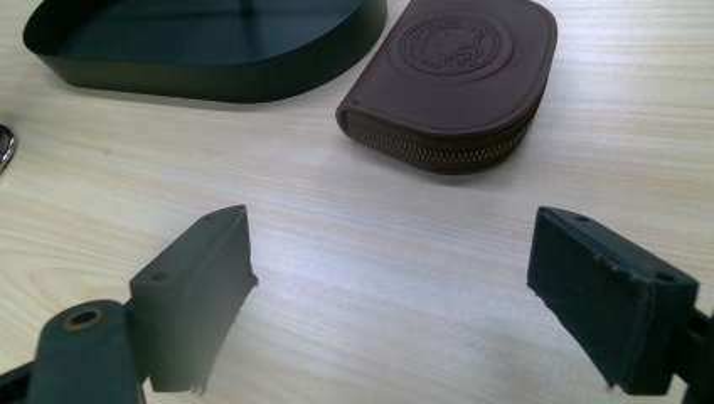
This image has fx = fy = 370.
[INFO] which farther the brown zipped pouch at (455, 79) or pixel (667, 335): the brown zipped pouch at (455, 79)
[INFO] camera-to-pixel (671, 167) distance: 6.0 in
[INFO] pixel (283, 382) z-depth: 5.4 in
